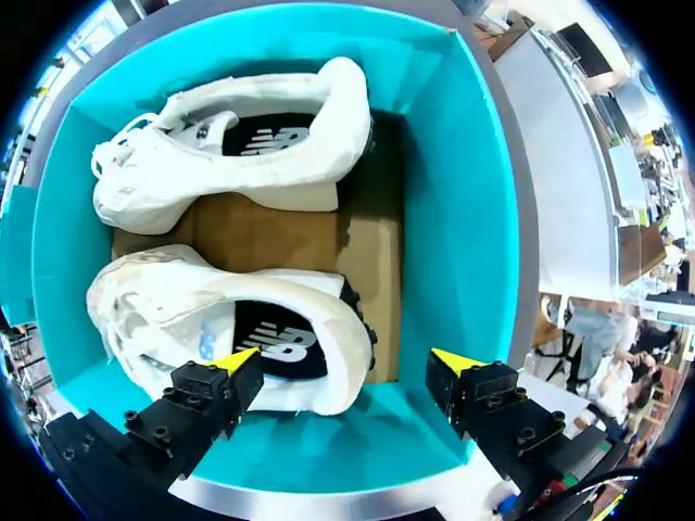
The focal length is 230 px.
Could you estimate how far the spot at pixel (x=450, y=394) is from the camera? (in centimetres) about 7.7 centimetres
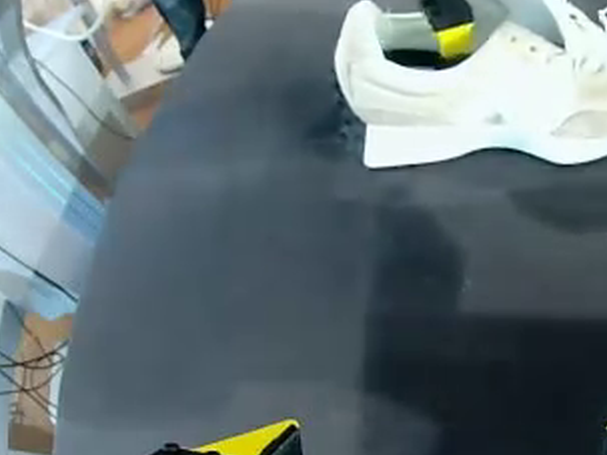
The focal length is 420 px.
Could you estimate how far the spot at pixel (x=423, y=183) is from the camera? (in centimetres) about 31.5 centimetres
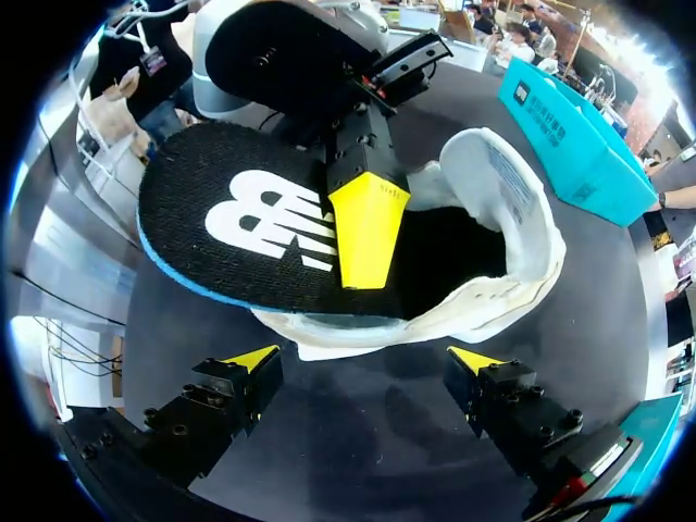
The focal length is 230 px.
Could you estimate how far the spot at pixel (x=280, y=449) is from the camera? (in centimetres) about 15.1 centimetres
